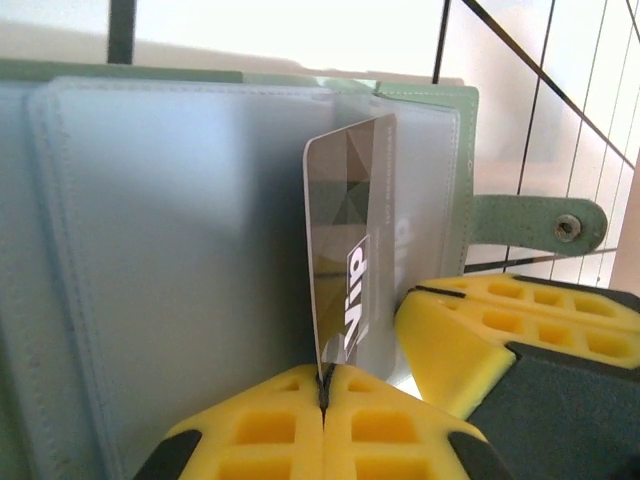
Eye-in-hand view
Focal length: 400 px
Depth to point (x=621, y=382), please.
Roughly 0.085 m
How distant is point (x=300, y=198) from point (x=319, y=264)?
Roughly 0.016 m
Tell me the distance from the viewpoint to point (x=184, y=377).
Roughly 0.078 m
